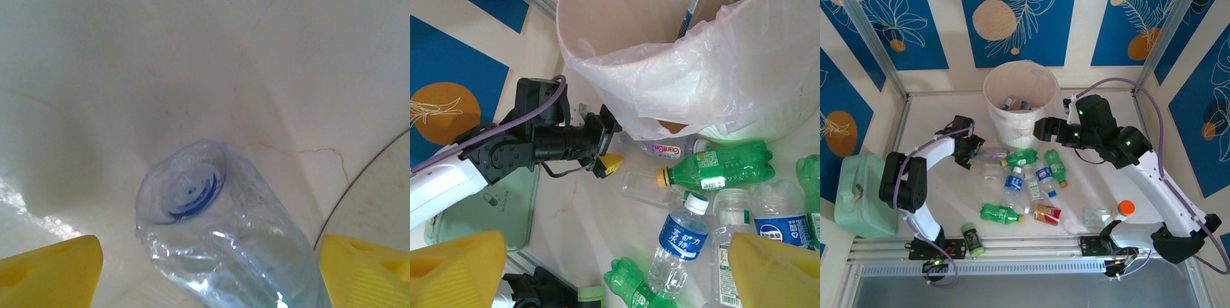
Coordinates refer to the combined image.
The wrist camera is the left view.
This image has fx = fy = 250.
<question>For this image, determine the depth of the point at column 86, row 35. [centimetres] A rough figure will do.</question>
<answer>Around 8 cm.</answer>
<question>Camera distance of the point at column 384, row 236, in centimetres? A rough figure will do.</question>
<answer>Maybe 15 cm.</answer>
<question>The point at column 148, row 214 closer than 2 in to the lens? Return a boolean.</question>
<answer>False</answer>
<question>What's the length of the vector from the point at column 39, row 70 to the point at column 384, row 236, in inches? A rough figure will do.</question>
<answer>About 7 in.</answer>
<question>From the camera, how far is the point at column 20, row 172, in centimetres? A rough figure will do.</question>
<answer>That's 9 cm.</answer>
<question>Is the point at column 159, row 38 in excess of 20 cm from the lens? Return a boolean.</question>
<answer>False</answer>
